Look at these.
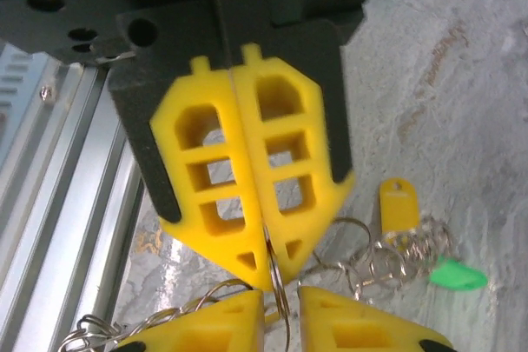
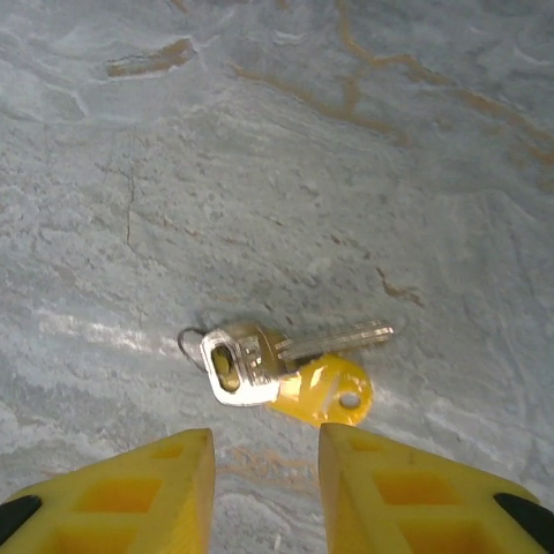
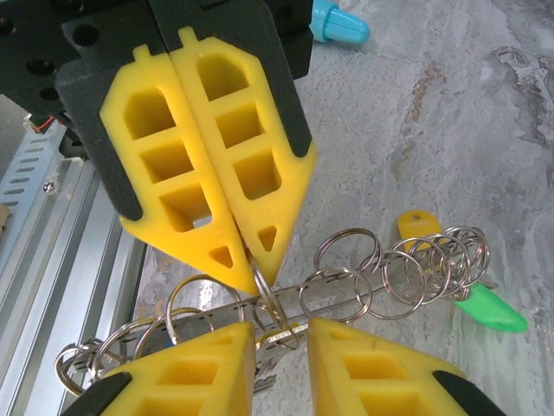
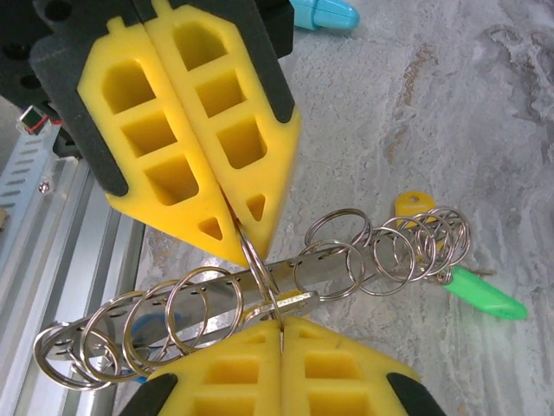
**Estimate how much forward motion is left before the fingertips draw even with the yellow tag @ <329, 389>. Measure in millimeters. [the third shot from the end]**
34 mm

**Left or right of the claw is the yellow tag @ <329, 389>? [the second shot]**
right

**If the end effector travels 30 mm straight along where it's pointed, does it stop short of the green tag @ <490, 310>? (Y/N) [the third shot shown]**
Y

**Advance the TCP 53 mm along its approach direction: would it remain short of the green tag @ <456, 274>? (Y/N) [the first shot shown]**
Y

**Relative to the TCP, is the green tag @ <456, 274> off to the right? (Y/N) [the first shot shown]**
Y

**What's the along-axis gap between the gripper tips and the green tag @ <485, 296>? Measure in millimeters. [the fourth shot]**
50 mm

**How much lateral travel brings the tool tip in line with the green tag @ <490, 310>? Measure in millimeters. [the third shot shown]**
97 mm right

